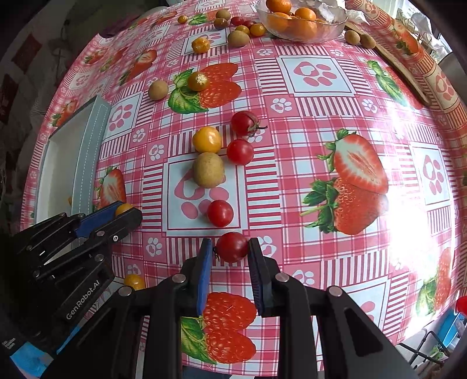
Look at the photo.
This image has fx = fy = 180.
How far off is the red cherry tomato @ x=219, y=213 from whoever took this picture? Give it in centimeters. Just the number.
12.5

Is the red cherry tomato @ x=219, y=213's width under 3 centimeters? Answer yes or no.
Yes.

